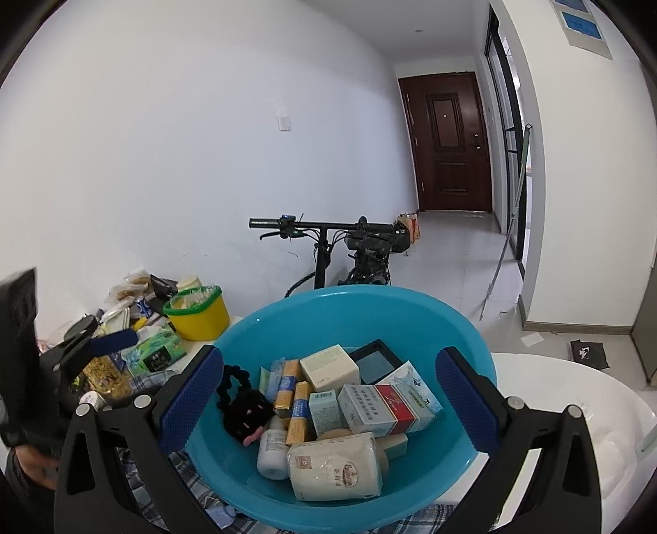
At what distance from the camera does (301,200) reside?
4.366 feet

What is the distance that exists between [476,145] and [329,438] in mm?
3982

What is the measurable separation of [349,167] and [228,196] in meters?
1.125

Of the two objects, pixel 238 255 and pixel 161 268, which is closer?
pixel 161 268

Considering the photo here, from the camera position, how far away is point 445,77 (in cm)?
253.4

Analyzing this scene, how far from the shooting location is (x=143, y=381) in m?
0.341

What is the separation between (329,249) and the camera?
0.862 m

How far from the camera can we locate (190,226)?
797mm

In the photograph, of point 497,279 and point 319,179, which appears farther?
point 497,279

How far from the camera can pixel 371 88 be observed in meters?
2.057

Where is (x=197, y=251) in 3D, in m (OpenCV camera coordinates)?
(-0.472, -0.086, 0.832)

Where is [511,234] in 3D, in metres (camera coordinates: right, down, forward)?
(2.043, -0.448, 2.221)

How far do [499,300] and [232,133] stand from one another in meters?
1.924

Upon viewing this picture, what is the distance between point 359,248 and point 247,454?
1093 mm

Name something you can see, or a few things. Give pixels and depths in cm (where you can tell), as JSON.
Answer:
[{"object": "white bottle", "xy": [273, 452], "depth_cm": 21.1}, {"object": "beige packet", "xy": [335, 466], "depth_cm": 15.5}, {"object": "bicycle", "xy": [357, 249], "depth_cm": 124.0}, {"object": "checked cloth", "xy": [182, 470]}, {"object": "black hair tie", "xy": [242, 405]}, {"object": "green tissue pack", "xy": [158, 355], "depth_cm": 40.9}]

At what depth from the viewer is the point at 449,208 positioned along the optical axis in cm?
352.6

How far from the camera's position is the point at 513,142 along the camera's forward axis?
5.446ft
